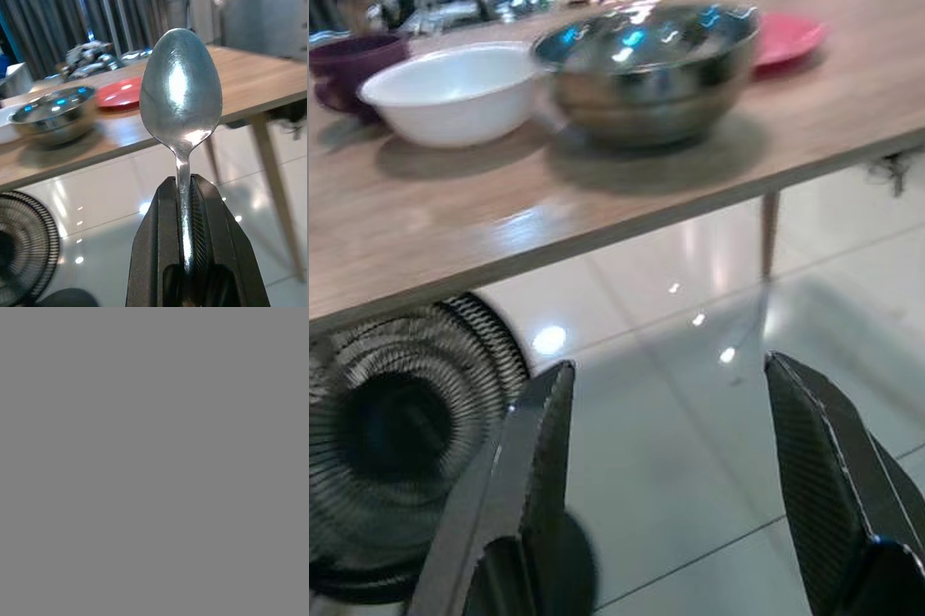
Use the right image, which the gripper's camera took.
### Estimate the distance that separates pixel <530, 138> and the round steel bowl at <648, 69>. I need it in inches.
5.2 inches

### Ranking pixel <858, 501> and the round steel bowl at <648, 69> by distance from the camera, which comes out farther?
the round steel bowl at <648, 69>

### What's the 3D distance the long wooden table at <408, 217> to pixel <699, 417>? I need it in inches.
29.7 inches

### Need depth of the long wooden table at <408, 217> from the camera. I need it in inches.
14.1 inches

